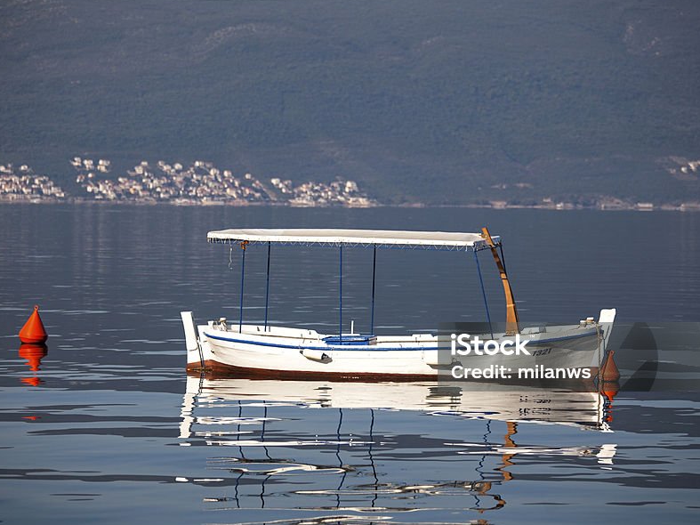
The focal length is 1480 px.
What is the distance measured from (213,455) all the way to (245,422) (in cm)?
499

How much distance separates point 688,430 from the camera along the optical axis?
125ft

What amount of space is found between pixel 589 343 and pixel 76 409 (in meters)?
15.9

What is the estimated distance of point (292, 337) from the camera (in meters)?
47.9

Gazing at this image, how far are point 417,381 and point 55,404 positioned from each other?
1122 centimetres

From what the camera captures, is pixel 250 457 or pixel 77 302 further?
pixel 77 302

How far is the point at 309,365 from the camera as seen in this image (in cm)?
4655

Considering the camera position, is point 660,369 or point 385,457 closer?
point 385,457

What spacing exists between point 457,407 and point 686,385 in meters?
10.1

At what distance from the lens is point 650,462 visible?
109ft

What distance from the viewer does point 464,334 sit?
46.2m

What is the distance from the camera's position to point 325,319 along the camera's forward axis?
229 ft

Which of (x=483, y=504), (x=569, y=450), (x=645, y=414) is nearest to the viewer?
(x=483, y=504)

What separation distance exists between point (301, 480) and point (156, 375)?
19381 millimetres

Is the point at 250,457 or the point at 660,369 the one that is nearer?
the point at 250,457

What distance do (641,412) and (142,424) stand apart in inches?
545

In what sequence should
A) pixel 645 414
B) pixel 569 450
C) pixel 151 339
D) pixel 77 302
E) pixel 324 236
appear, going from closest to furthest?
pixel 569 450 → pixel 645 414 → pixel 324 236 → pixel 151 339 → pixel 77 302

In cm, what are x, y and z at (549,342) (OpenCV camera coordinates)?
(611, 244, 4530)

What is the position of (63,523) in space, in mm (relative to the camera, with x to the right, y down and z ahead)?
(-5196, 4736, 26814)

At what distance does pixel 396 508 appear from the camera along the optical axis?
2808 centimetres

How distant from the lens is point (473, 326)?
65.9 metres

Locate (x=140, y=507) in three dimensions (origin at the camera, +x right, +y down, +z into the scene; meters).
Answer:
(-3.99, 4.66, 28.10)

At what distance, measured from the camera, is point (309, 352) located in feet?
152
